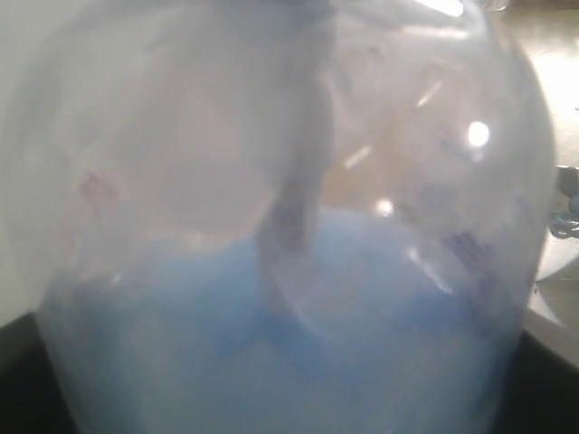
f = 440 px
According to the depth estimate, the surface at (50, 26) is 30.8 cm from the camera.
